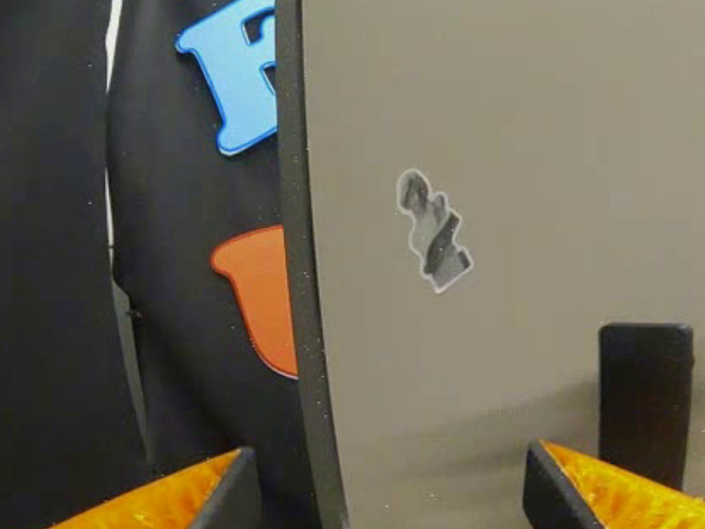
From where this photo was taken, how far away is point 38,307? That's 764 mm.
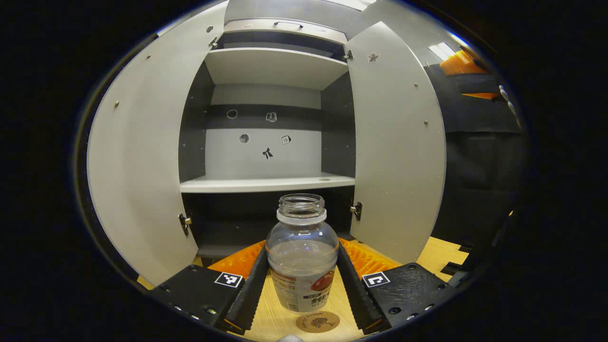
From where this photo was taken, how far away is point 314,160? That's 646 mm.
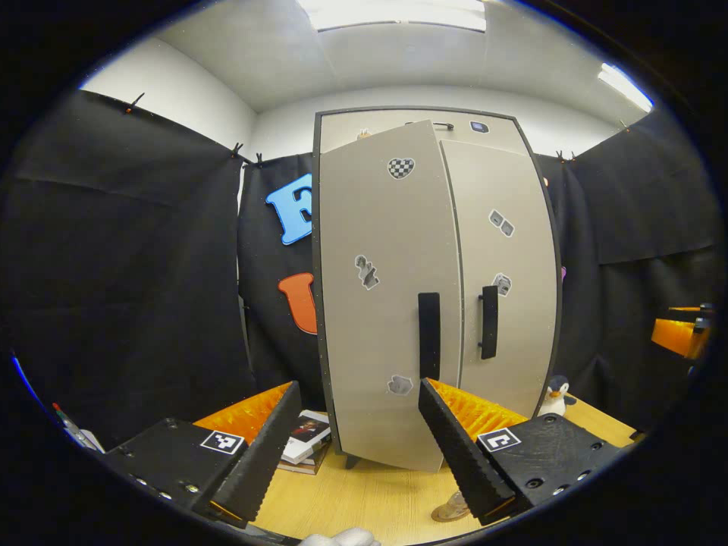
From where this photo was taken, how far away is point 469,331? That's 344 mm.
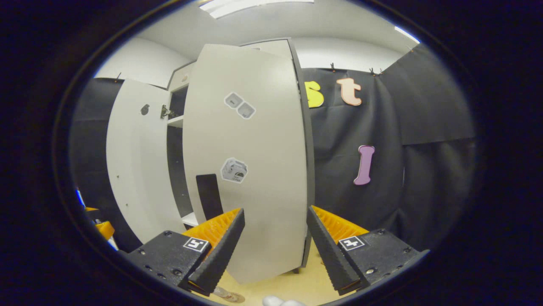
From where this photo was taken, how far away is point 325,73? That's 837 mm.
